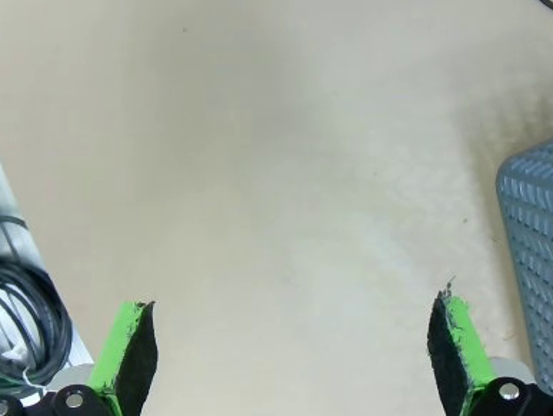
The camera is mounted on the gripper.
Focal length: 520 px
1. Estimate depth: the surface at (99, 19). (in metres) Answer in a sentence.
The surface at (99, 19) is at a depth of 0.297 metres.
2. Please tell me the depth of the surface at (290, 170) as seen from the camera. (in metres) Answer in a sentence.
The camera is separated from the surface at (290, 170) by 0.319 metres.
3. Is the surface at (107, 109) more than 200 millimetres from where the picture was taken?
Yes
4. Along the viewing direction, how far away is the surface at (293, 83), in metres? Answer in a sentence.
The camera is separated from the surface at (293, 83) by 0.307 metres.
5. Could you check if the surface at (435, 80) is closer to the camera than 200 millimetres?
No
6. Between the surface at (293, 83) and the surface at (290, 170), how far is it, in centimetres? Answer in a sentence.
The distance separating the surface at (290, 170) and the surface at (293, 83) is roughly 5.4 centimetres.
